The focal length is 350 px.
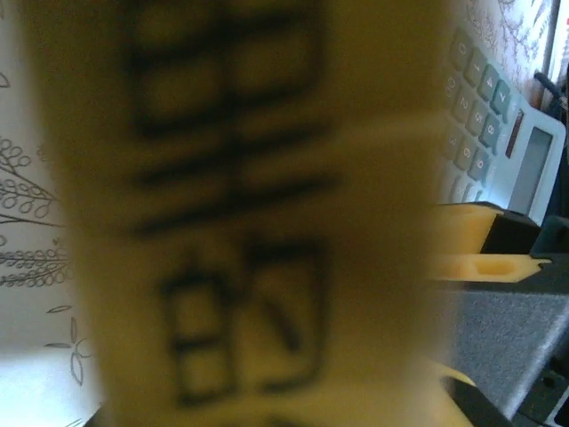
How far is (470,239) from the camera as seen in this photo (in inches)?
5.69

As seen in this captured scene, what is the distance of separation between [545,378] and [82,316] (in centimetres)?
12.8

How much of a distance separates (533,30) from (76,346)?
369mm

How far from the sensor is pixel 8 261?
0.082 metres

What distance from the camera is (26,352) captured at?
0.289 ft

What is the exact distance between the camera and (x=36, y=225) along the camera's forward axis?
0.275ft

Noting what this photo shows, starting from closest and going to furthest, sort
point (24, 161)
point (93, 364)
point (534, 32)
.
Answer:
point (24, 161)
point (93, 364)
point (534, 32)

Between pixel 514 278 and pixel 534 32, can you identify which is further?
pixel 534 32

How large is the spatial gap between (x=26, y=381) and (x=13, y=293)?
25mm

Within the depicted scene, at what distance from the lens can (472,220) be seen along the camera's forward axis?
0.478 feet

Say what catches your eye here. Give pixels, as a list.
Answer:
- calculator [493, 124]

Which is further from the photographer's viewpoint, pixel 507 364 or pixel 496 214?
pixel 496 214

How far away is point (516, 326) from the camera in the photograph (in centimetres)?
8.5

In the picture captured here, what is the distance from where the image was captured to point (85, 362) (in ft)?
0.323

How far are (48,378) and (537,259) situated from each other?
142 mm

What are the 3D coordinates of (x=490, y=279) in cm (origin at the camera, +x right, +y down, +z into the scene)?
(5.4, 1.8, 9.2)

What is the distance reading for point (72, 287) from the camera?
0.302ft

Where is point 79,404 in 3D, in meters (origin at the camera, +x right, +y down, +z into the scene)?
(-0.061, 0.055, 0.100)
